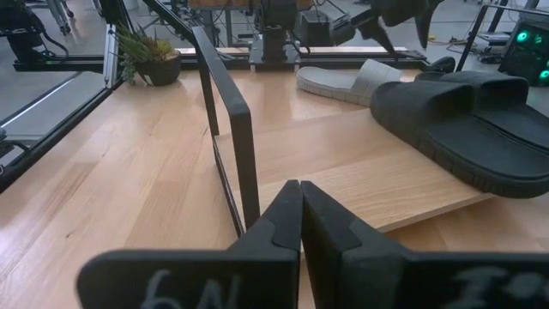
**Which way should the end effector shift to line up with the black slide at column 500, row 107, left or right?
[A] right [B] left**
A

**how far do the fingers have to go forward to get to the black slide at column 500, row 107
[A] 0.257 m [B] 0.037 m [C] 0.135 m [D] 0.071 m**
A

